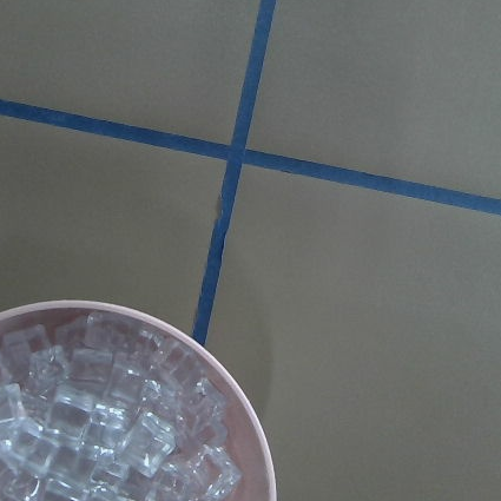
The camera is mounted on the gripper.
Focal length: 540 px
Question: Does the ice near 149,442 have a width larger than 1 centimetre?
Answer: yes

